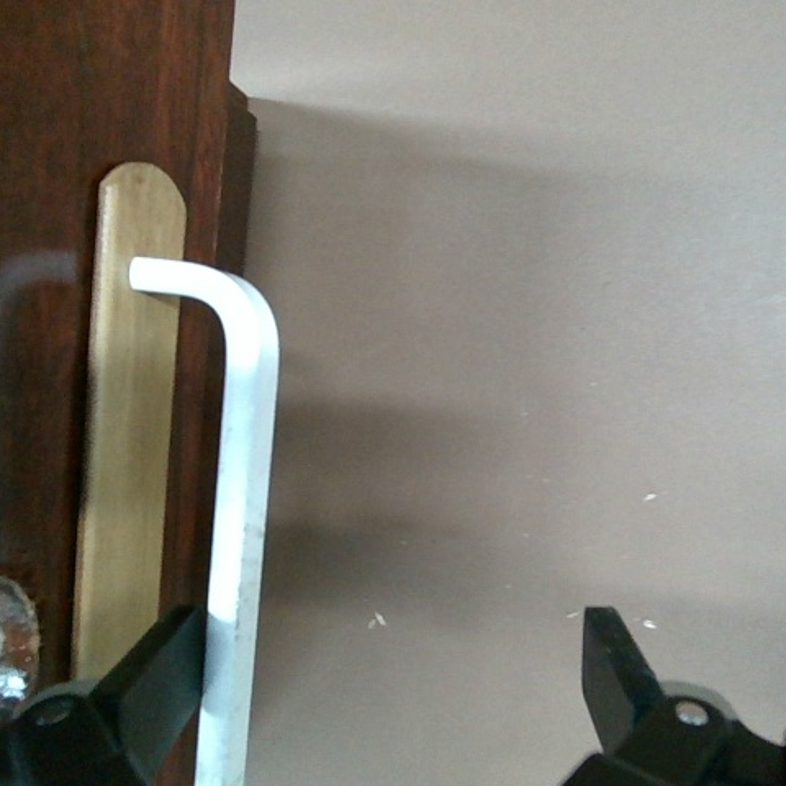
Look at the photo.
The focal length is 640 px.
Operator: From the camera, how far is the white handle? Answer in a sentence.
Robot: The depth is 13.3cm.
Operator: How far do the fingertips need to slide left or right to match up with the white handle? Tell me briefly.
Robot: 2.8cm left or so.
